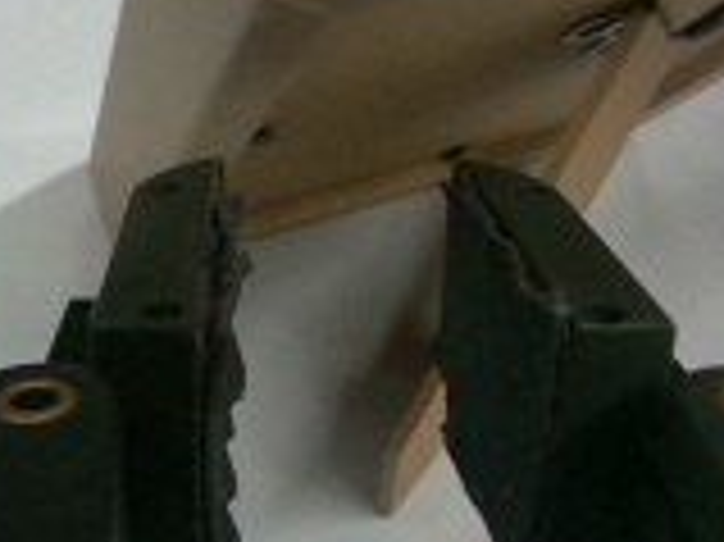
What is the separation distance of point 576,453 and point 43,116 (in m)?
0.160

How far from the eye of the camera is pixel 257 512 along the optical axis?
169mm

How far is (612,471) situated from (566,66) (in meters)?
0.094

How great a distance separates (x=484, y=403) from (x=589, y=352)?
1.9 cm

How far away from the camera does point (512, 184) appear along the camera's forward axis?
0.104m

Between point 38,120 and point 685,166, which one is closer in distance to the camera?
point 38,120

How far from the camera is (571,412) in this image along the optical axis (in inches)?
3.17

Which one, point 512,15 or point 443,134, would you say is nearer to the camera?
point 512,15

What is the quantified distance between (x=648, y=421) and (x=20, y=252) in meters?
0.141

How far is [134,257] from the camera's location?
0.083 metres

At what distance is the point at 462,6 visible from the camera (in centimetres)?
11.9

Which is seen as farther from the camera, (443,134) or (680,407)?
(443,134)

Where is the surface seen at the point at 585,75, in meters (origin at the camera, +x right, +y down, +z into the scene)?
(0.038, -0.034, 0.173)

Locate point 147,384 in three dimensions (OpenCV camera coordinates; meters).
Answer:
(-0.016, 0.009, 0.074)

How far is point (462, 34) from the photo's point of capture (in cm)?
12.9

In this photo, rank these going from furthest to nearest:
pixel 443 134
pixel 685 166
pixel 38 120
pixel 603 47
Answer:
pixel 685 166 → pixel 38 120 → pixel 443 134 → pixel 603 47

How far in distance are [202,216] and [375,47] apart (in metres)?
0.043

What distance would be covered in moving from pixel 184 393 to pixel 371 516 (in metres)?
0.104

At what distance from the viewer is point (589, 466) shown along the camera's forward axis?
0.082 metres

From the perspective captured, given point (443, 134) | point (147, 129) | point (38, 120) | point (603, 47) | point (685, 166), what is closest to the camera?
point (147, 129)

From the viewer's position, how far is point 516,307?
0.087 meters

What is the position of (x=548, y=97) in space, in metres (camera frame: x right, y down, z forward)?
(0.033, -0.031, 0.182)

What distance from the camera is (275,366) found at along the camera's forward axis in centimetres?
18.5
